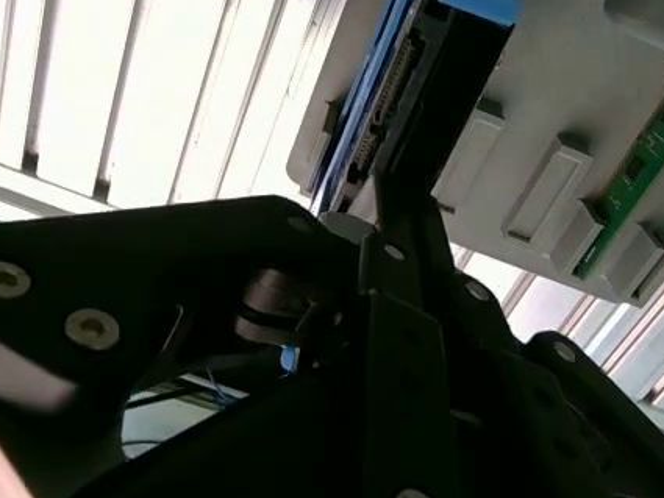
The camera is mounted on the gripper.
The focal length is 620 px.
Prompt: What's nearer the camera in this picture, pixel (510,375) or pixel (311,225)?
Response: pixel (510,375)

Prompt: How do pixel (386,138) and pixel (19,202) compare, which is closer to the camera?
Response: pixel (386,138)

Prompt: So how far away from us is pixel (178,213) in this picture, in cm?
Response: ~10.6 centimetres

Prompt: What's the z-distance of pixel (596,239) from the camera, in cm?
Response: ~30.2 centimetres

